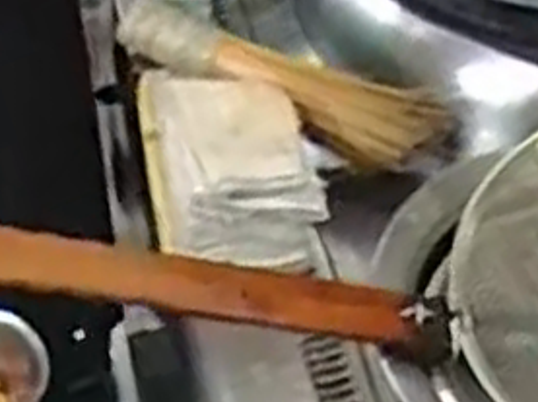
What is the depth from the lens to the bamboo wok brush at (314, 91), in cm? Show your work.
Opposite edges: (117, 20), (446, 138)
Real span across the line of sight ≈ 29.1 cm
Span in the image = √((446 − 117)² + (138 − 20)²) = 350 px
Focal length ≈ 1370 px
Distance from the camera = focal length × real span / span in the image = 1370 × 29.1 / 350 = 113.9 cm
